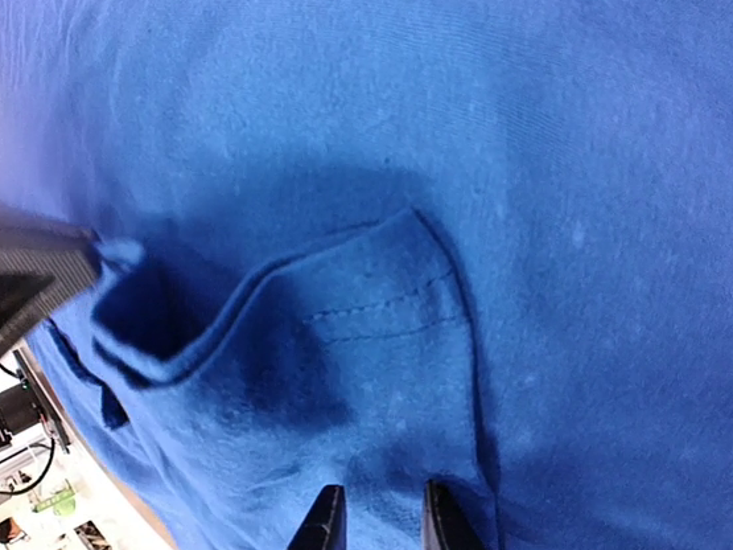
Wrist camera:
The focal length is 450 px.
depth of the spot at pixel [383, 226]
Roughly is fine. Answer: 3 inches.
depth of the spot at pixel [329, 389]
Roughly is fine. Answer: 3 inches.
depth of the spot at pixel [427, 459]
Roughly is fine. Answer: 3 inches.
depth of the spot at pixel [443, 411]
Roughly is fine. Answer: 3 inches.
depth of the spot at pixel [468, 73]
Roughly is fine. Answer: 2 inches.
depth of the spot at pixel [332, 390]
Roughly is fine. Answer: 3 inches.
